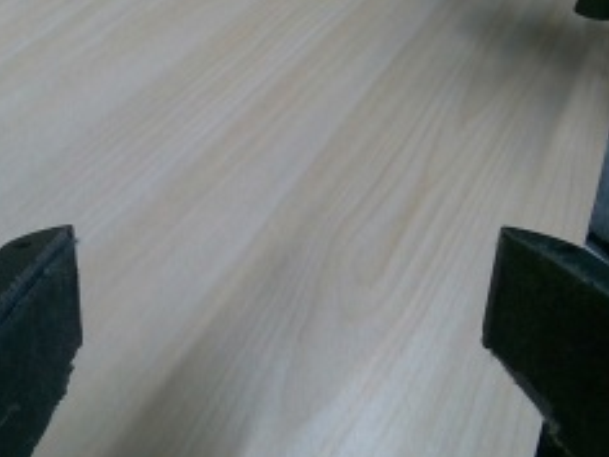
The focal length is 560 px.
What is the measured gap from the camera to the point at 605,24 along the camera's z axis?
0.364 metres

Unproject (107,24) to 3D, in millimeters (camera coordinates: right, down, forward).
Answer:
(-68, -71, 186)

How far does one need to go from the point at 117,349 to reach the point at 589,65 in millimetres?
301

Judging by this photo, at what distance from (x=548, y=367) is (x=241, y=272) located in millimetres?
92

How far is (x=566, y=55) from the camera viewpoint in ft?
1.052

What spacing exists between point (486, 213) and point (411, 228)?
0.129 ft

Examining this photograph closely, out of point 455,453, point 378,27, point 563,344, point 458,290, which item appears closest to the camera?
point 563,344

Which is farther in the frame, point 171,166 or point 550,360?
point 171,166

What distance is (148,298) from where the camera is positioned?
0.144 metres

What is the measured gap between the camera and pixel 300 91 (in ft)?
0.696

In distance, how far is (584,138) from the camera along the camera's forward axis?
0.932ft

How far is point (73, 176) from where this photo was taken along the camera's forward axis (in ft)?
0.498

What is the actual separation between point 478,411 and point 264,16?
0.538 ft

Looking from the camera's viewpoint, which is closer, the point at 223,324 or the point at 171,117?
the point at 223,324

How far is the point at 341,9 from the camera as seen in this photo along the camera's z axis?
0.252 meters

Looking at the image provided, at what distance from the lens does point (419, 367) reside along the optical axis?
0.173 metres

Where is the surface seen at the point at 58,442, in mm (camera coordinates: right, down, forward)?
(-55, 48, 118)

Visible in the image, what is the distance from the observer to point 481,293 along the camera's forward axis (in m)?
0.200

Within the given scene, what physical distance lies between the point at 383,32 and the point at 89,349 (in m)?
0.192

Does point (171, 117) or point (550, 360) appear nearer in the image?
point (550, 360)

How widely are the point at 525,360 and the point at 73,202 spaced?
11.6cm

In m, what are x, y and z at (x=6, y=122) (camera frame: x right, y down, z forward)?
(-0.085, -0.030, 0.151)

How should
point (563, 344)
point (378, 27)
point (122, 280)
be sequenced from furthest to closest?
point (378, 27) → point (122, 280) → point (563, 344)
